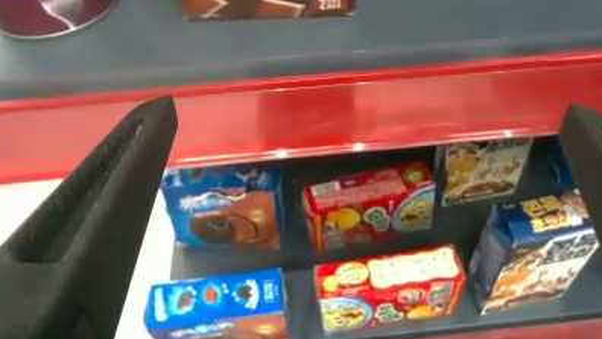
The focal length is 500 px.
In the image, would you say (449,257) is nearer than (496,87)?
No

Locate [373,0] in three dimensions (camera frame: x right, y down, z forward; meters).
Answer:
(0.039, -0.090, 0.258)

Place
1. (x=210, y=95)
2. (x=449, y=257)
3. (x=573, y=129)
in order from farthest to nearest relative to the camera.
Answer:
1. (x=449, y=257)
2. (x=210, y=95)
3. (x=573, y=129)

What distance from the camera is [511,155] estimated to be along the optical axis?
584 mm

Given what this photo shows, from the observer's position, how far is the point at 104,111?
0.228m

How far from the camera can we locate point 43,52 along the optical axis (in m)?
0.242

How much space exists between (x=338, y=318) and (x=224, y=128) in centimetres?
32.7

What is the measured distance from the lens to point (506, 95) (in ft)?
0.777

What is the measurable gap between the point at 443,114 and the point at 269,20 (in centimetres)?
9.9

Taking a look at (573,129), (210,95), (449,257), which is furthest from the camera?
(449,257)

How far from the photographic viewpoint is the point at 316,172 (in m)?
0.587

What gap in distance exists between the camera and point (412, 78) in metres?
0.229

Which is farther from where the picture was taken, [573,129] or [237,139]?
[237,139]

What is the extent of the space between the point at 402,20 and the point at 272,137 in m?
0.089

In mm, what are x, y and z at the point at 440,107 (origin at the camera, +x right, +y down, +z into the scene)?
(68, -31, 238)

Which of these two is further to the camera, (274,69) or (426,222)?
(426,222)

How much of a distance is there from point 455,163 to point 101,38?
0.447 m

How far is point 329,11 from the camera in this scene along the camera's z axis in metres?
0.247

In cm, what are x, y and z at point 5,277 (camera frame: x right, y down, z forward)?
(-4.5, 1.6, 7.8)

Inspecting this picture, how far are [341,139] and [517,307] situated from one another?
1.377 feet

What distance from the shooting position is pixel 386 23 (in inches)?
9.69

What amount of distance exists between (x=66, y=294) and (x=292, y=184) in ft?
1.702

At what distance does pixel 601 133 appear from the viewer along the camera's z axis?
0.106 meters
